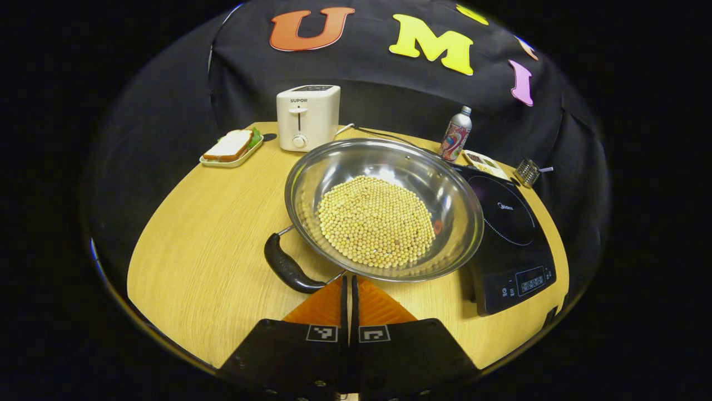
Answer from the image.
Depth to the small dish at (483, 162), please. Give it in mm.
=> Depth: 437 millimetres.
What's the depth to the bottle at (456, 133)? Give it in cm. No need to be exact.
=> About 36 centimetres.
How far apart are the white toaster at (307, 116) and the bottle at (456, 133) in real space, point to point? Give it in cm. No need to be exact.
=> Estimated: 35 centimetres.
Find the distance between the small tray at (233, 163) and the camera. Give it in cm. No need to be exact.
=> Close to 30 centimetres.
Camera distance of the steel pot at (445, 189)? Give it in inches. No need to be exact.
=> Close to 10 inches.
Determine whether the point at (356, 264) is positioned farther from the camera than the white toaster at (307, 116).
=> No
